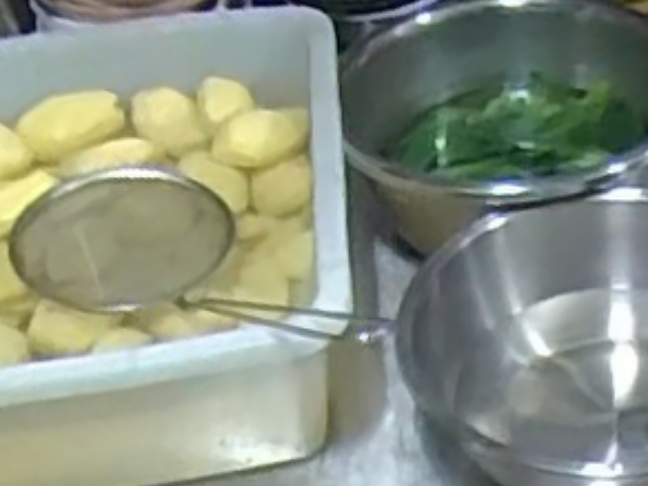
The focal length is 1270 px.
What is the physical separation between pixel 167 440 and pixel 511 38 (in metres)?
0.40

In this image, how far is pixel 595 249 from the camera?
78.4 cm

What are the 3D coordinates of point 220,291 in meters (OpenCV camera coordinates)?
(-0.062, 0.030, 0.805)

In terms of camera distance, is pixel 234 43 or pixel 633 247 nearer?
pixel 633 247

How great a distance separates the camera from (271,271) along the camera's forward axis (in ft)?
2.67

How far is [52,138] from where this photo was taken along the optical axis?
0.92 meters

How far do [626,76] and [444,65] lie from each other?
5.43 inches

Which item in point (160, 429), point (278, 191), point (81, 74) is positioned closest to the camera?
point (160, 429)

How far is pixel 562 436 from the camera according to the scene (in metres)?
0.74

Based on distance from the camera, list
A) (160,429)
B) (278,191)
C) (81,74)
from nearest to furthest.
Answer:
(160,429) < (278,191) < (81,74)

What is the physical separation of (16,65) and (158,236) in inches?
9.20

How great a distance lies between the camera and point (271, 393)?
71.7 centimetres

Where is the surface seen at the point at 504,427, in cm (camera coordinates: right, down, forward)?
(10.8, 11.0, 75.1)

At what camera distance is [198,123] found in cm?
92.3

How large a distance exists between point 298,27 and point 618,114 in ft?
0.82

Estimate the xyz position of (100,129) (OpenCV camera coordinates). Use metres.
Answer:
(-0.152, -0.078, 0.929)

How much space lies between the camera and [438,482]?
0.73 m

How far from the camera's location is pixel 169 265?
82.3 centimetres

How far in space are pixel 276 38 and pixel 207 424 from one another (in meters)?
0.30

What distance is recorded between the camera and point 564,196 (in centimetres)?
77.0

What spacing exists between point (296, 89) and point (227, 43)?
57 mm
